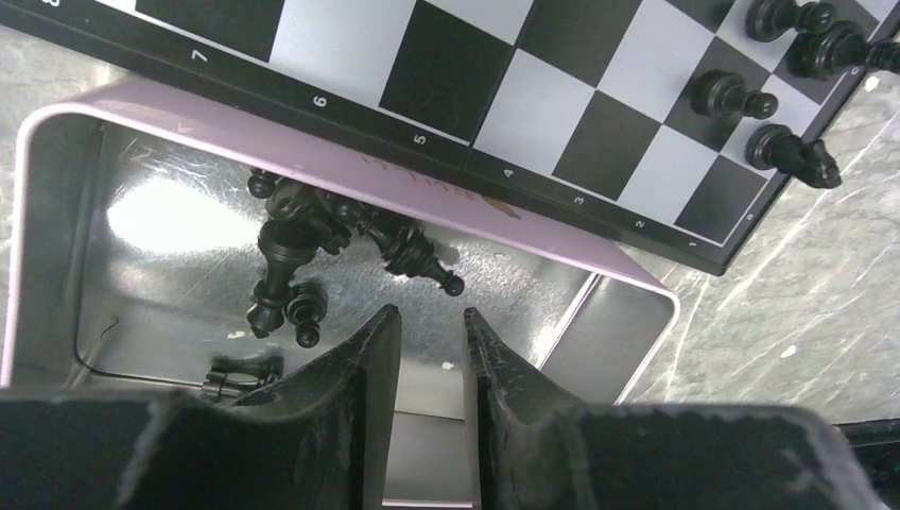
Q: What's the black pawn at x=723, y=98's width?
A. 13 mm
B. 24 mm
A: A
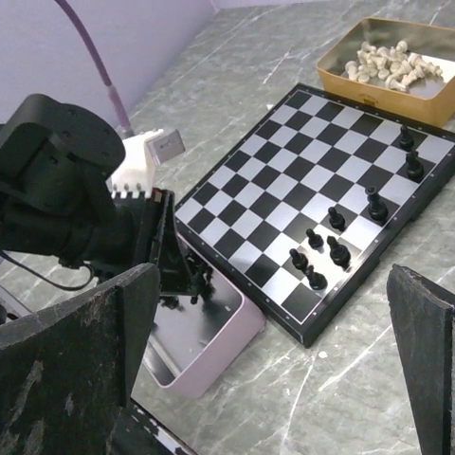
Q: What's the board's width?
A. 276 mm
B. 171 mm
A: A
